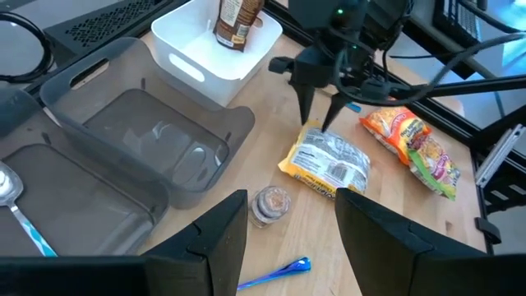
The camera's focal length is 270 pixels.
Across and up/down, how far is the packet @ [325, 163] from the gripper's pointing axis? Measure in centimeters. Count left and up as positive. -7.9, -9.7
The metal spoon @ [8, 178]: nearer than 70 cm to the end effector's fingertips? Yes.
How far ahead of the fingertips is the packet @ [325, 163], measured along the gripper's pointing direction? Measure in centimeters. 27.1
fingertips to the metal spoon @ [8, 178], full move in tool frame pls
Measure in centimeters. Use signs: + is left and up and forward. 26.5, -5.9, 13.9
